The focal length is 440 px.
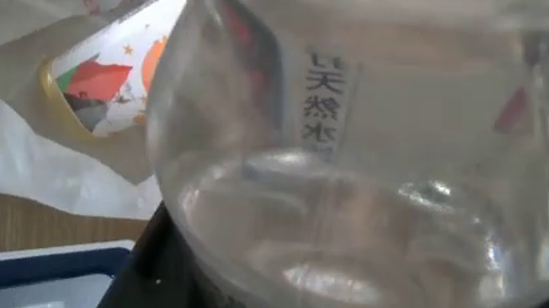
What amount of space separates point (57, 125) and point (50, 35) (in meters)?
0.067

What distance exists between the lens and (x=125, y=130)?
300mm

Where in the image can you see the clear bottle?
(401, 182)

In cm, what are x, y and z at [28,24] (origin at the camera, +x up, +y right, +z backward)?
(8.3, -15.7, -28.6)

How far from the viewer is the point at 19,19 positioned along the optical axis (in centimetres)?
28.1

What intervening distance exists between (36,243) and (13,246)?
0.49 inches

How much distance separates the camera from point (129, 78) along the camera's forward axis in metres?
0.262

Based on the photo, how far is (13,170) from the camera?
0.575ft

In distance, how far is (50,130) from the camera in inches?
10.80

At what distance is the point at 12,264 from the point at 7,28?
0.168 meters

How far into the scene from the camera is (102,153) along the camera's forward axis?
29.0 cm

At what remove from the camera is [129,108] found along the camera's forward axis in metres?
0.274

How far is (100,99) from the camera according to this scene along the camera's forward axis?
274 millimetres

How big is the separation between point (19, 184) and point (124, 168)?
0.369 feet

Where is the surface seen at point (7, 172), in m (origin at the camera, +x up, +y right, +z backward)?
(-0.007, -0.105, -0.174)
